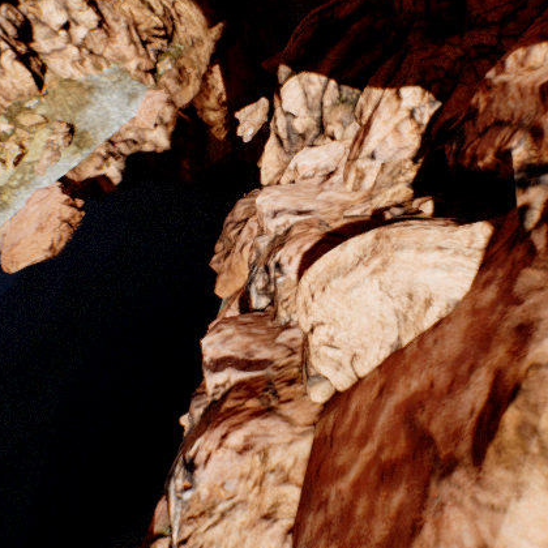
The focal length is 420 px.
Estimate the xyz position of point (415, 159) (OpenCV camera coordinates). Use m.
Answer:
(3.44, -2.76, 9.56)

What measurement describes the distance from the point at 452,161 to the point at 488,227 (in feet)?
10.9

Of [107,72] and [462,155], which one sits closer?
[462,155]

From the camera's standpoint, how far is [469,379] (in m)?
3.75

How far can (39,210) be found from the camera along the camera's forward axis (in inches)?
868

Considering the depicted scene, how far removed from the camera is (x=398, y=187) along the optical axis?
9598mm

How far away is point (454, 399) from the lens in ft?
12.3

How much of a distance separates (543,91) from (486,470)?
179 inches

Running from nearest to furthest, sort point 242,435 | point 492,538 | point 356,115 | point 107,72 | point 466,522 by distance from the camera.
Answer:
1. point 492,538
2. point 466,522
3. point 242,435
4. point 356,115
5. point 107,72

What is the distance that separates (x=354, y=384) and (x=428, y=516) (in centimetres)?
255

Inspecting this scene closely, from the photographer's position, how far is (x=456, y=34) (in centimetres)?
989

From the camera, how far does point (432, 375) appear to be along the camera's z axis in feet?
14.0

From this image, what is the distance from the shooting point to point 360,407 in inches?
205

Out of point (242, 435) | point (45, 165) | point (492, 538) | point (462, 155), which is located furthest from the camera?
point (45, 165)

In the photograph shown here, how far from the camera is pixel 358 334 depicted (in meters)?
5.42

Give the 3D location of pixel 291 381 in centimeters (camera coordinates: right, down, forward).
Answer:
(33, 173, 695)

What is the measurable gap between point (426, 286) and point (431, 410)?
1.46m

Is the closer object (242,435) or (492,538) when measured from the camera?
(492,538)

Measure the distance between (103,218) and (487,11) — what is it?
1809 cm

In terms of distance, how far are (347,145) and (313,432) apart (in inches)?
343

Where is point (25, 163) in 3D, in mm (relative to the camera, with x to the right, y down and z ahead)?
(-13593, -6218, 24495)

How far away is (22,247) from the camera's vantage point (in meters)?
21.0

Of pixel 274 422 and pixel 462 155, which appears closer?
pixel 274 422
